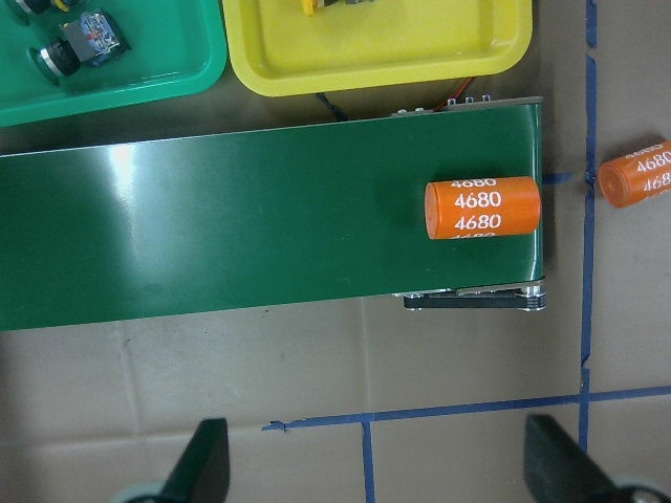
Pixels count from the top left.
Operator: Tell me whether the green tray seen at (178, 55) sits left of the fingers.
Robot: yes
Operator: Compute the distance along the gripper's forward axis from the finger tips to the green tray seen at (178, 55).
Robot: 0.306 metres forward.
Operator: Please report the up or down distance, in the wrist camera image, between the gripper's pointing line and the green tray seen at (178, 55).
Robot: That's 0.212 metres up, gripper frame.
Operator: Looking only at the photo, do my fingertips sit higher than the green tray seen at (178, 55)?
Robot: No.
